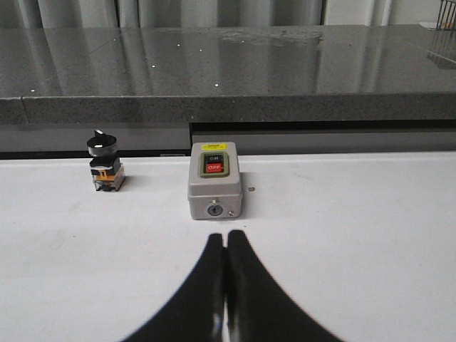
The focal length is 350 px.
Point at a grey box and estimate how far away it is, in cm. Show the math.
Position in the image: (214, 182)
Endpoints: (188, 181), (241, 179)
Apparent span = √((241 - 188)² + (181 - 179)²) = 53 px
Actual span ≈ 5.6 cm
Depth = focal length · actual span / apparent span = 350 · 5.6 / 53 = 37.0 cm
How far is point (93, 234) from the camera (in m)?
0.376
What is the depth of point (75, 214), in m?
0.406
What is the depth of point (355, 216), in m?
0.394
